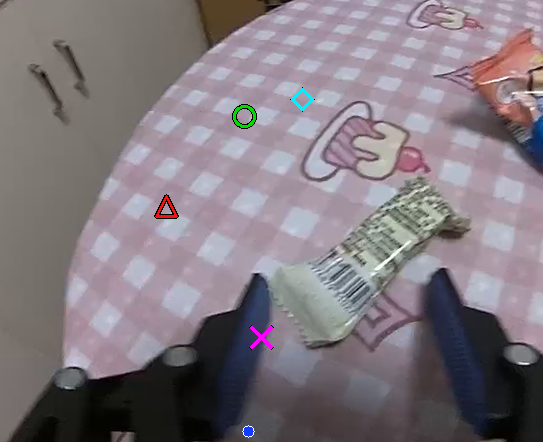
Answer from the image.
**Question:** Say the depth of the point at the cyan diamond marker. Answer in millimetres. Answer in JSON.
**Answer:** {"answer_mm": 191}

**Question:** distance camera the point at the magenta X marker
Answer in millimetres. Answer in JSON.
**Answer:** {"answer_mm": 109}

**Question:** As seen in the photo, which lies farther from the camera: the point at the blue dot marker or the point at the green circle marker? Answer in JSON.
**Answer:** {"answer": "point at the green circle marker"}

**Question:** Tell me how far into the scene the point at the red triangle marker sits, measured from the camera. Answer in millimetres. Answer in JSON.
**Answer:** {"answer_mm": 167}

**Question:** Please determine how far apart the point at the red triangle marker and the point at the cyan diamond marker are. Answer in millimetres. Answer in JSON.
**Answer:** {"answer_mm": 87}

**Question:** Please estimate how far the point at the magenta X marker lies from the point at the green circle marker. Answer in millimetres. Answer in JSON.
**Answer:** {"answer_mm": 120}

